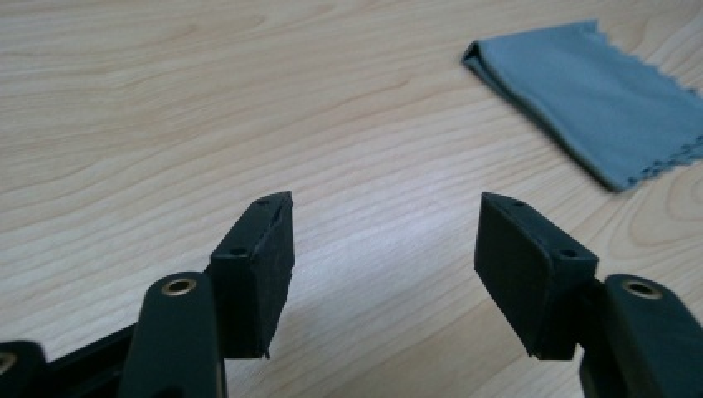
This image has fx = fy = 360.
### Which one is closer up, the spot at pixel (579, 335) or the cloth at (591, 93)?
the spot at pixel (579, 335)

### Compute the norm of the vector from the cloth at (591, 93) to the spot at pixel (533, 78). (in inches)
1.4 in

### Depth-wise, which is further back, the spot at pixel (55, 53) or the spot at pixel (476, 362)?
the spot at pixel (55, 53)

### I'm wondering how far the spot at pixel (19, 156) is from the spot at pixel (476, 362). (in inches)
7.4 in

